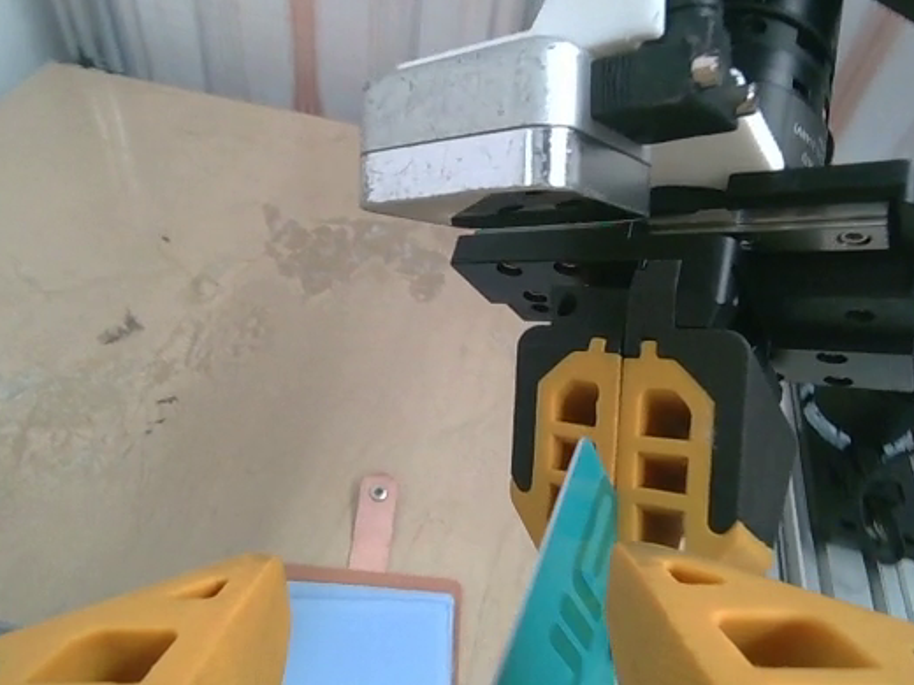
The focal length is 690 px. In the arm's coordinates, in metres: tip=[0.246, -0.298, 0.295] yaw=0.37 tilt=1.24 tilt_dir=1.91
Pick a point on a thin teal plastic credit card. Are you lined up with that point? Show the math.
Thin teal plastic credit card: at (570, 620)
Where the gripper would land if it went straight down: below the image
Gap right in the image ~ 0.027 m
Gap up in the image ~ 0.009 m
Image right, in the arm's axes = (cos(yaw), sin(yaw)) = (cos(0.37), sin(0.37)) = (0.932, 0.362)
Image up, in the arm's axes = (-sin(yaw), cos(yaw)) = (-0.362, 0.932)
Move = gap right * image right + gap up * image up = 0.027 * (0.932, 0.362) + 0.009 * (-0.362, 0.932) = (0.022, 0.018) m
Target = tip + move = (0.246, -0.298) + (0.022, 0.018) = (0.268, -0.280) m
Distance to move = sqrt(0.022**2 + 0.018**2) = 0.028 m
Lined up (within 0.02 m)? 0.028 >= 0.02, so no
